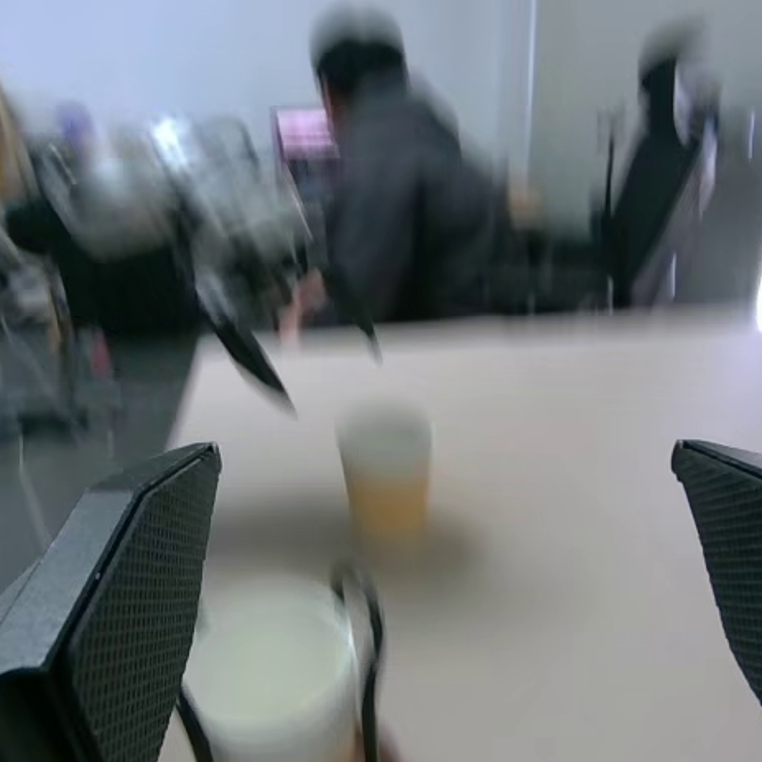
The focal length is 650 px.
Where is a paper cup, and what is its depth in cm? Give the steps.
Location: (384, 443)
Opposite edges: (344, 473), (428, 473)
Apparent size = 428 − 344 = 84 px
Actual size ≈ 5.8 cm
Distance = focal length × actual size ÷ apparent size = 650 × 5.8 ÷ 84 = 44.9 cm
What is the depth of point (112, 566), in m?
0.07
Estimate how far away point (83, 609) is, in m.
0.06
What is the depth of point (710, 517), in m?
0.10
